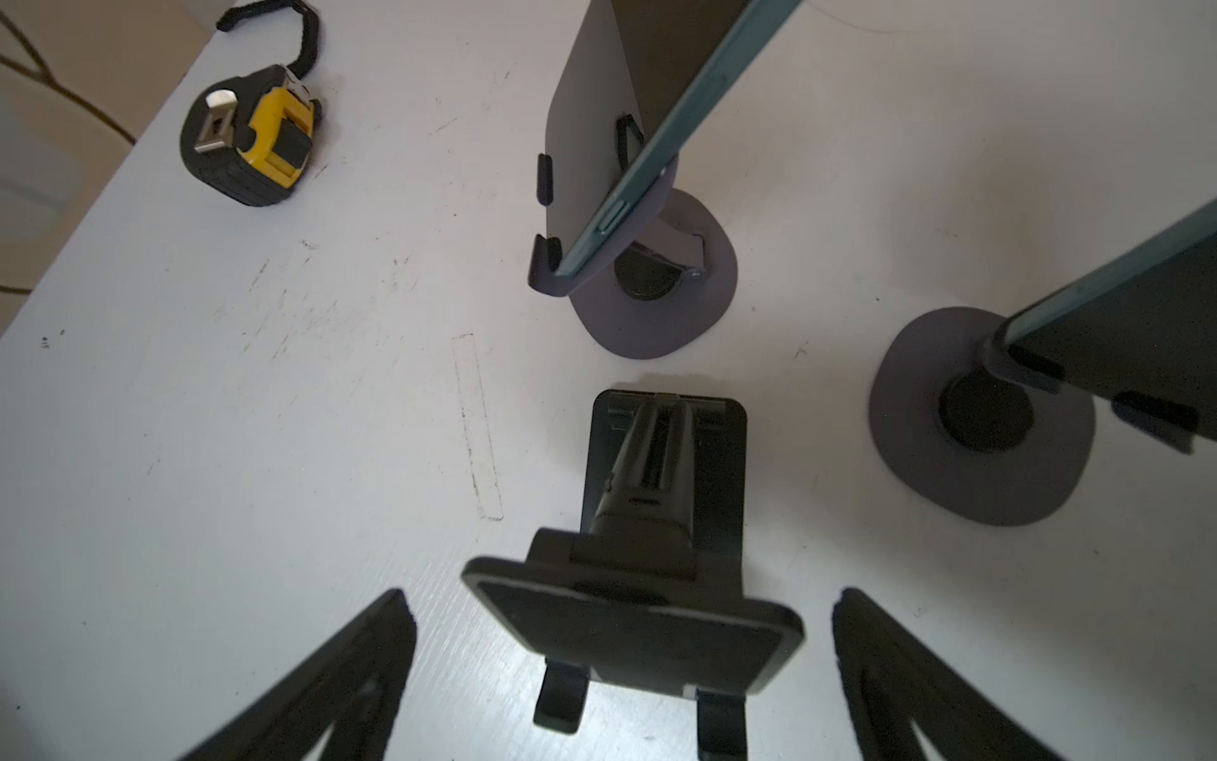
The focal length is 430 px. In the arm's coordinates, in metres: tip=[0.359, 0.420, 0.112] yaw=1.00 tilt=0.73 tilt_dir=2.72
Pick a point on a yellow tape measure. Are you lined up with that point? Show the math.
Yellow tape measure: at (254, 135)
Going straight down, the gripper lands at: (619, 612)
Error right in the image ≈ -0.208 m
Error up in the image ≈ 0.200 m
Image right, in the arm's axes = (cos(yaw), sin(yaw)) = (cos(1.00), sin(1.00)) = (0.540, 0.841)
Image up, in the arm's axes = (-sin(yaw), cos(yaw)) = (-0.841, 0.540)
Move = error right * image right + error up * image up = -0.208 * (0.540, 0.841) + 0.200 * (-0.841, 0.540) = (-0.281, -0.067) m
Goal = tip + move = (0.359, 0.420) + (-0.281, -0.067) = (0.078, 0.353) m
Distance to move = sqrt((-0.281)^2 + (-0.067)^2) = 0.289 m
Lined up (within 0.02 m)? 0.289 >= 0.02, so no
